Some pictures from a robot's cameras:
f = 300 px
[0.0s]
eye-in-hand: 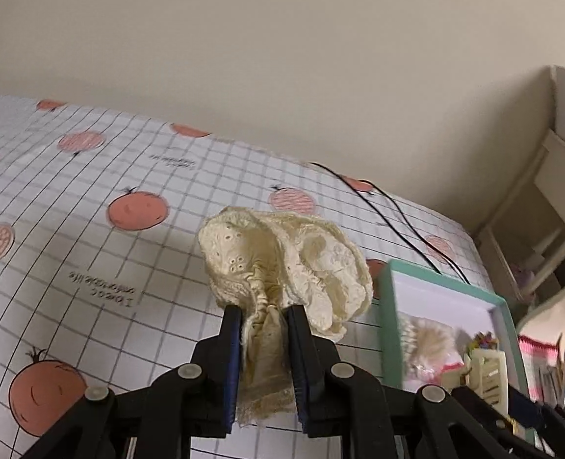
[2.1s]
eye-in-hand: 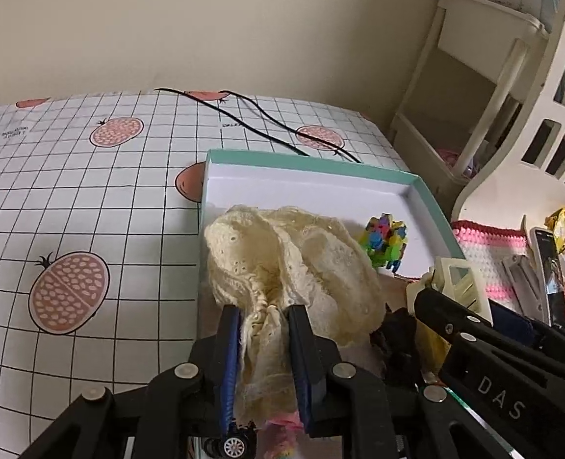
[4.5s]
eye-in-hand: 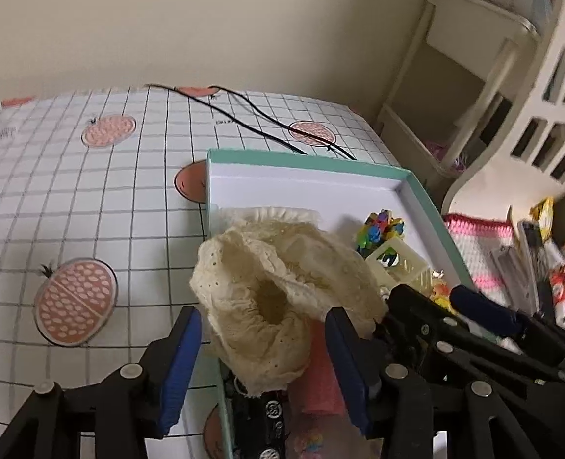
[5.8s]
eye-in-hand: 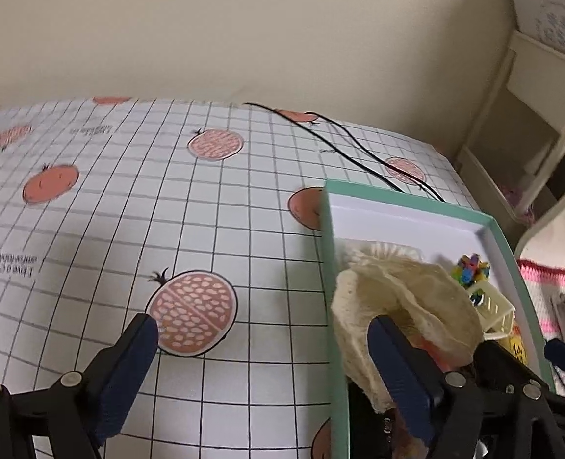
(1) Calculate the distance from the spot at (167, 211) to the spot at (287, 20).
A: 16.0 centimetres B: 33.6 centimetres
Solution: B: 33.6 centimetres
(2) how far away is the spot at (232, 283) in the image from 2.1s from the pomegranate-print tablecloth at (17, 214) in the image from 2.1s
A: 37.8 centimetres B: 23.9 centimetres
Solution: B: 23.9 centimetres
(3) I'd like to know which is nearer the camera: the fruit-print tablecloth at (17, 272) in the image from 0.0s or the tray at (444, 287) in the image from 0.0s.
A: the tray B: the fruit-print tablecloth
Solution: B: the fruit-print tablecloth
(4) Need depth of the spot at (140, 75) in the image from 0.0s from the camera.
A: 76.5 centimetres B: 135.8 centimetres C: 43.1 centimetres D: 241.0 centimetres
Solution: C: 43.1 centimetres
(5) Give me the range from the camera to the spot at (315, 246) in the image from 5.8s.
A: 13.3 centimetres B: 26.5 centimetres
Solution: B: 26.5 centimetres
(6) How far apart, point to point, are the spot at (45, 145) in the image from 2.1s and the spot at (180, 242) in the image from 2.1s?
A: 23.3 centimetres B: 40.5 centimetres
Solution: A: 23.3 centimetres
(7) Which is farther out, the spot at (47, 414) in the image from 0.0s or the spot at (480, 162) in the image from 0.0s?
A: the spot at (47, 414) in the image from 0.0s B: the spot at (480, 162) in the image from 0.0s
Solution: B: the spot at (480, 162) in the image from 0.0s
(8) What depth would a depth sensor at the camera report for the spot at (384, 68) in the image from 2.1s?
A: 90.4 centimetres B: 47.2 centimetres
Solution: B: 47.2 centimetres
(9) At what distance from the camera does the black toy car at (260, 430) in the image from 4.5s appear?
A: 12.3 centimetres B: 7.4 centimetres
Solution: A: 12.3 centimetres
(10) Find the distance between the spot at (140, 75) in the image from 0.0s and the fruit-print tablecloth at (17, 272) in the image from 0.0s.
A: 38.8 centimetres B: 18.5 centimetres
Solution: A: 38.8 centimetres
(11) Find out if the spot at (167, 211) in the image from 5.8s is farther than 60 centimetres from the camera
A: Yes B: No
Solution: B: No
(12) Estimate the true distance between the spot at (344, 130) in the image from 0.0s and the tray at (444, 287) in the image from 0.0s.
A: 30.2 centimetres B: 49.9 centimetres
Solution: A: 30.2 centimetres
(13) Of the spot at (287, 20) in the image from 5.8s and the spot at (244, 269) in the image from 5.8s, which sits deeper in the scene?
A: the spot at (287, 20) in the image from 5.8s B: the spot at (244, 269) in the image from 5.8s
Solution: A: the spot at (287, 20) in the image from 5.8s
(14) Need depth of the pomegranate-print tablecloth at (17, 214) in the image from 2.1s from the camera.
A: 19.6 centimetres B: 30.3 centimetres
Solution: A: 19.6 centimetres
